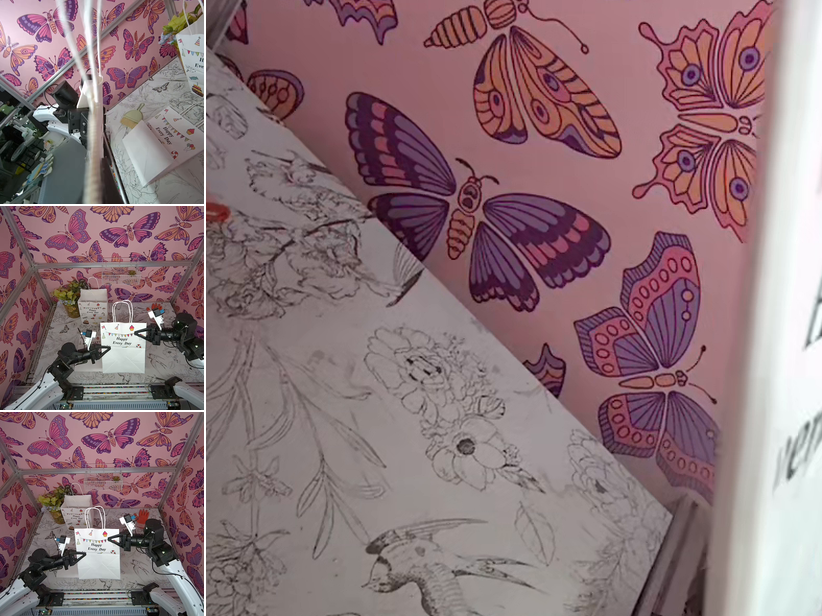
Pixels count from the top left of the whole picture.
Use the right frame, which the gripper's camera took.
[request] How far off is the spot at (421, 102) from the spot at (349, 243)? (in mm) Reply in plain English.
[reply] Measured point to point, the spot at (349, 243) and the spot at (421, 102) are 170 millimeters apart.
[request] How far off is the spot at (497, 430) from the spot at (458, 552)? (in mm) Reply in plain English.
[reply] Measured point to point, the spot at (458, 552) and the spot at (497, 430) are 147 millimeters apart.
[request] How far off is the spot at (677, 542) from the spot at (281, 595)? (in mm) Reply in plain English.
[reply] Measured point to point, the spot at (281, 595) and the spot at (677, 542) are 375 millimeters apart.
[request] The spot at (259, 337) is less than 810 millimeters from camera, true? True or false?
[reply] True
